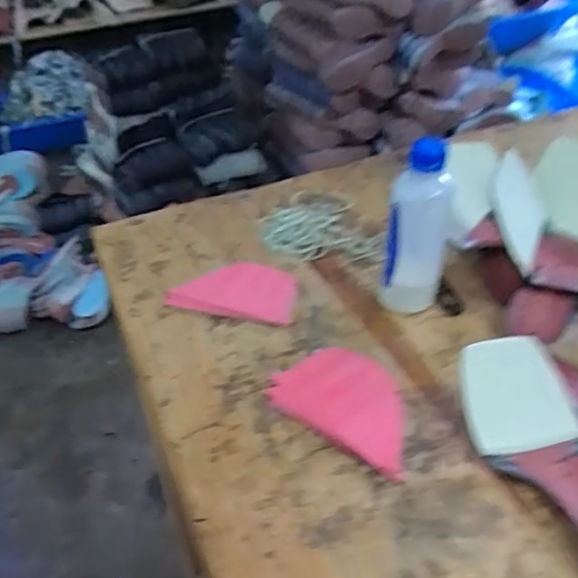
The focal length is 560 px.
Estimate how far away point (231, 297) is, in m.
0.631
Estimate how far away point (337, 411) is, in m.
0.509
